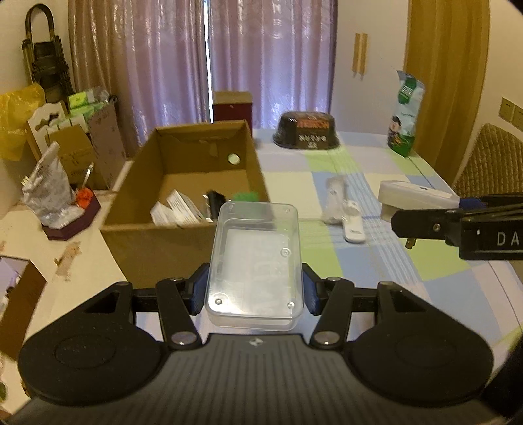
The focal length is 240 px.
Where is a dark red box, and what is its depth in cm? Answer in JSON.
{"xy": [232, 108], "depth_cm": 58.9}
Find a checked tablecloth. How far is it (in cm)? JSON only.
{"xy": [376, 262], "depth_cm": 37.6}
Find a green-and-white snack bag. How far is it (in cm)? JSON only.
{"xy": [405, 114], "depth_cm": 62.2}
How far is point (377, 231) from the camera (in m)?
0.433
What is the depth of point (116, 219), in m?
0.292
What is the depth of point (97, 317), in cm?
6.0
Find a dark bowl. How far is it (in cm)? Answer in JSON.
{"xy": [306, 131], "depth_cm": 66.8}
